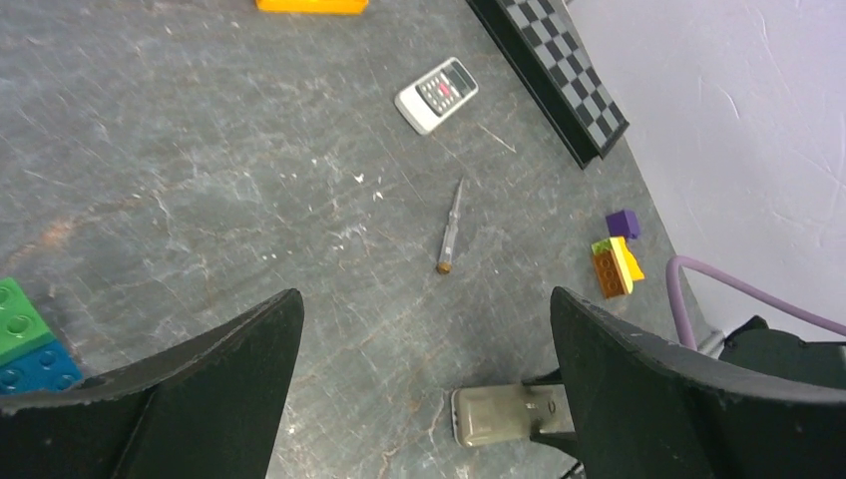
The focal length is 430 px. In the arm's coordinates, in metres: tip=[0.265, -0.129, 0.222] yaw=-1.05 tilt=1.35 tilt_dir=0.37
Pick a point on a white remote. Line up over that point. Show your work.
White remote: at (433, 97)
Spot straight below the gripper: (262, 369)
Error right in the image ≈ 0.141 m
Error up in the image ≈ 0.310 m
Image right, in the arm's axes = (cos(yaw), sin(yaw)) = (cos(-1.05), sin(-1.05)) = (0.498, -0.867)
Image up, in the arm's axes = (-sin(yaw), cos(yaw)) = (0.867, 0.498)
Move = error right × image right + error up × image up = 0.141 × (0.498, -0.867) + 0.310 × (0.867, 0.498) = (0.339, 0.032) m
Target = tip + move = (0.265, -0.129) + (0.339, 0.032) = (0.604, -0.097) m
Distance to move = √(0.339² + 0.032²) = 0.341 m
Lined up before the move (within 0.02 m)? 0.341 ≥ 0.02, so no
